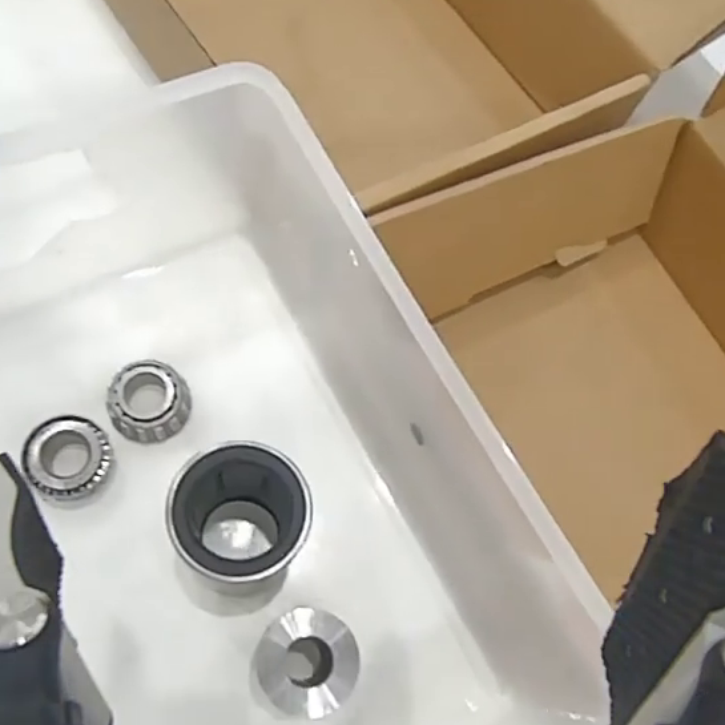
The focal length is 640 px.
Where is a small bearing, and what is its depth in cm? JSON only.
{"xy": [148, 405], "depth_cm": 30.2}
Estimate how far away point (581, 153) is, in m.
0.30
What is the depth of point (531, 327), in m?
0.34
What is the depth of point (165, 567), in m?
0.28
